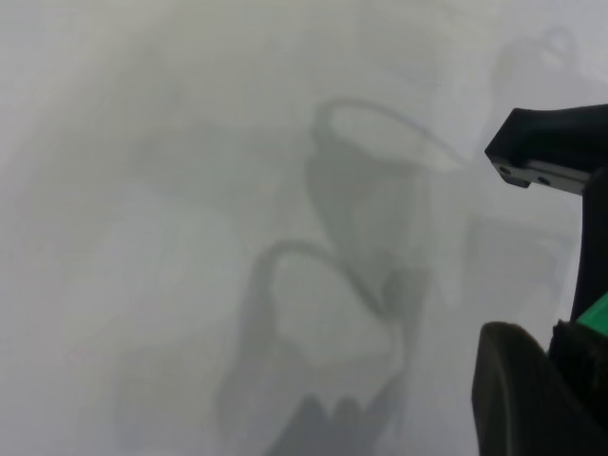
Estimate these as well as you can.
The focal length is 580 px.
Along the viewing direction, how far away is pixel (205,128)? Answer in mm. 243 mm
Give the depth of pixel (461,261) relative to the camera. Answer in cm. 25.8 cm
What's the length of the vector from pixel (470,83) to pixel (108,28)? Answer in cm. 18.7 cm
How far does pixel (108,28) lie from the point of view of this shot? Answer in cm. 24.9 cm
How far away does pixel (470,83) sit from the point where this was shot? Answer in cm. 32.0 cm
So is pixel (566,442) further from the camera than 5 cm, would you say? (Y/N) Y
